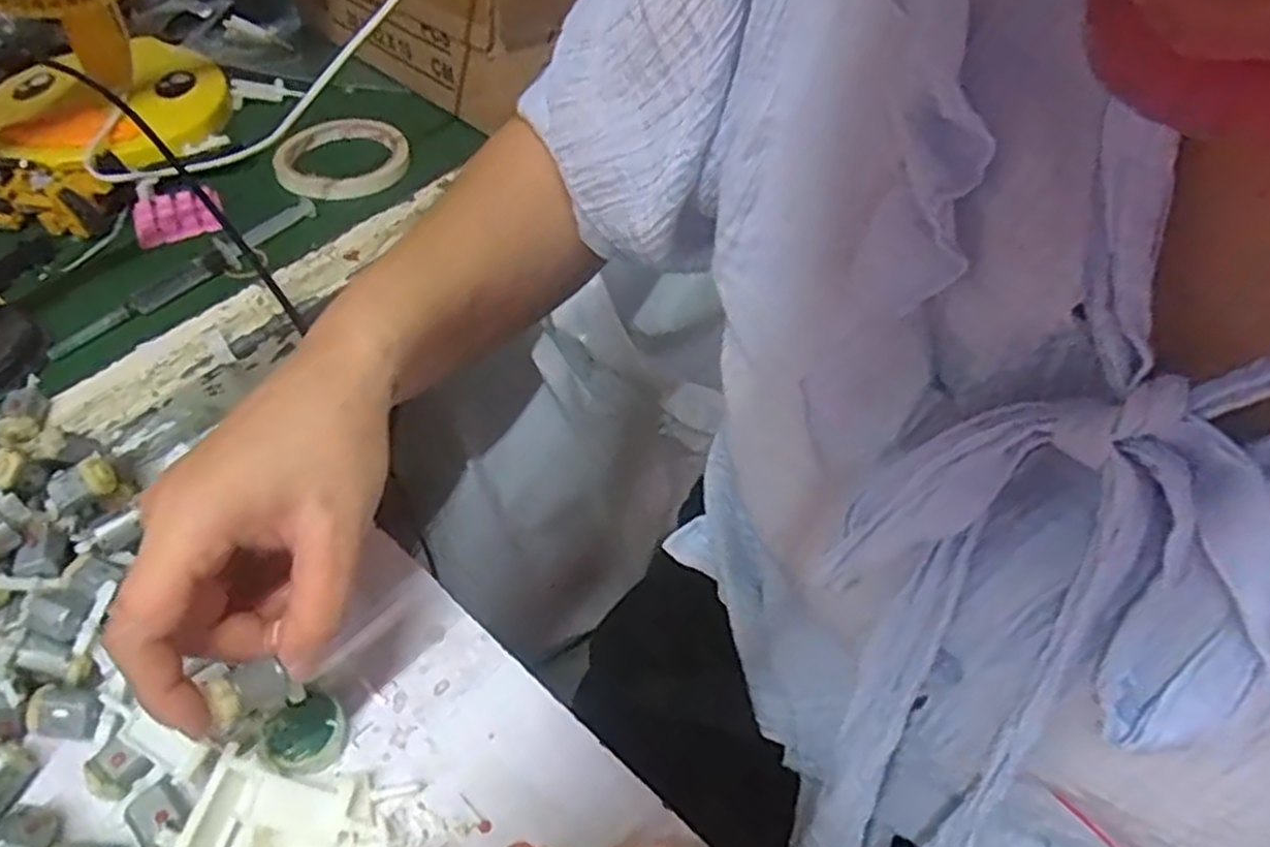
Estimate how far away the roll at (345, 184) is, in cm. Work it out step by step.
Edge pixels: (272, 166), (410, 153)
Real span ≈ 10.5 cm
Apparent span = √((410 − 272)² + (166 − 153)²) = 139 px
Focal length ≈ 820 px
Depth = focal length × real span ÷ apparent span = 820 × 10.5 ÷ 139 = 61.9 cm
